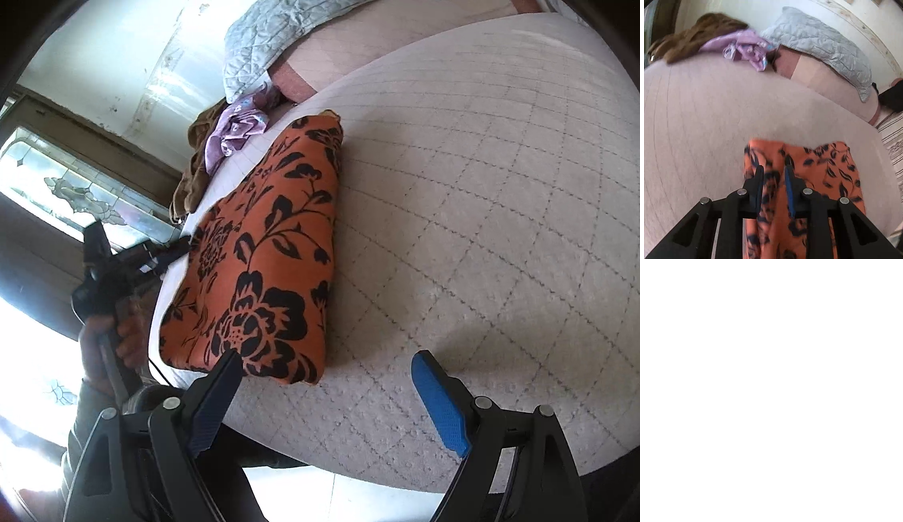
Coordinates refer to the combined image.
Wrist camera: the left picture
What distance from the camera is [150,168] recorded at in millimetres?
916

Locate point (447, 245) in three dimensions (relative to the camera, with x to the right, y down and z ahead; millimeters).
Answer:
(80, -21, 140)

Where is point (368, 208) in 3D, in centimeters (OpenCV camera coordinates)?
(4.0, -5.9, 20.1)

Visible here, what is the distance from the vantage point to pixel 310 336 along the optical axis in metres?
0.147

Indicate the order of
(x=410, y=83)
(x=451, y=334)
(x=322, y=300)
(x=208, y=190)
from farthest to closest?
1. (x=208, y=190)
2. (x=410, y=83)
3. (x=322, y=300)
4. (x=451, y=334)

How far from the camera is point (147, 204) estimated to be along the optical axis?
0.922m

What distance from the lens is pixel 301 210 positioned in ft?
0.586

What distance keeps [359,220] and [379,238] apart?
3.1cm

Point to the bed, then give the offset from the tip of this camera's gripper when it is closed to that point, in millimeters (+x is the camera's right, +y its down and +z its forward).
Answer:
(500,242), offset (105, -58, -12)

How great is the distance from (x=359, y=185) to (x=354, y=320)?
127 millimetres

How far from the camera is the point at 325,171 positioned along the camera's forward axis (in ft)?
0.658

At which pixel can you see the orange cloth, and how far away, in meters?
(272, 258), 0.159 meters

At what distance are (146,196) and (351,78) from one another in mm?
1037

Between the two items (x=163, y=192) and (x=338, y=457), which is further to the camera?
(x=163, y=192)

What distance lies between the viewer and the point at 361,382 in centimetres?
14.6

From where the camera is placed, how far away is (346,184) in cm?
23.2

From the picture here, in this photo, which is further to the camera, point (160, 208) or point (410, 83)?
point (160, 208)

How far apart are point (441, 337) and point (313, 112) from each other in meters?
0.438

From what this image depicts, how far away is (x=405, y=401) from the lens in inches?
4.82
